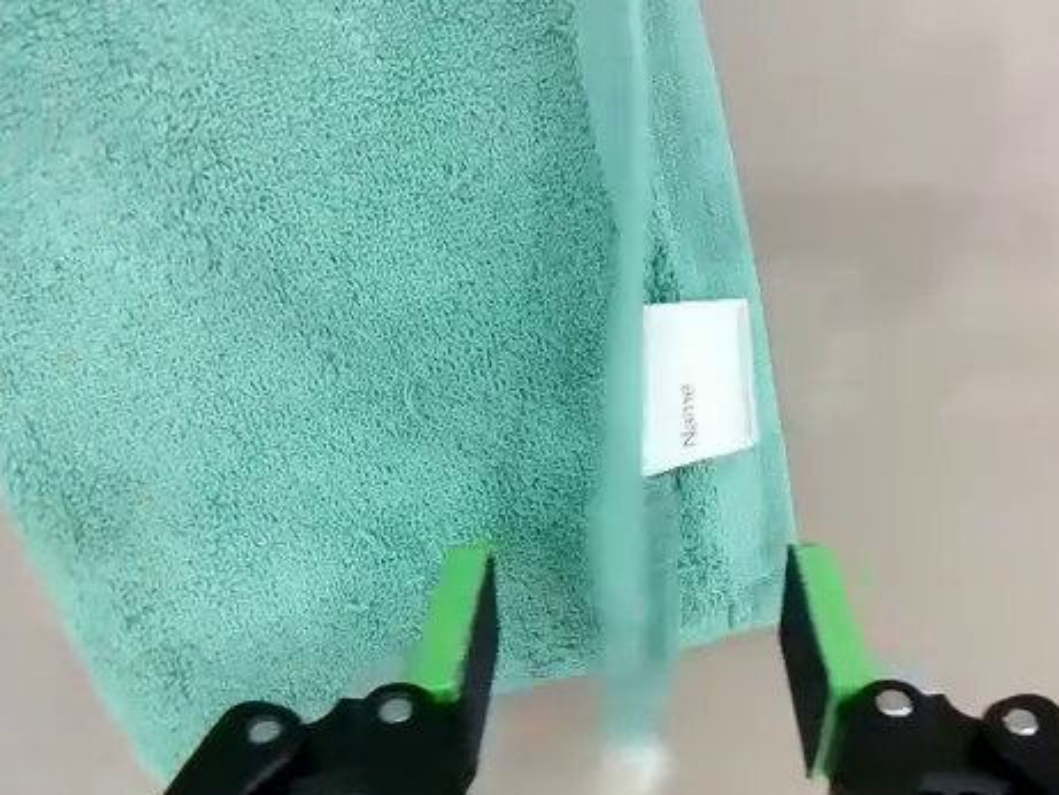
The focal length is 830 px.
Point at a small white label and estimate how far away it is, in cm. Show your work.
Position in the image: (701, 417)
Endpoints: (700, 302), (700, 458)
Apparent span = 458 − 302 = 156 px
Real span ≈ 3.3 cm
Depth = focal length × real span / apparent span = 830 × 3.3 / 156 = 17.6 cm
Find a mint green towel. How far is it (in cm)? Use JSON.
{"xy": [308, 125], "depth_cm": 15.1}
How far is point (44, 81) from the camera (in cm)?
13.7
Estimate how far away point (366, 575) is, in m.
0.17
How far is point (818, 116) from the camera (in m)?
0.17
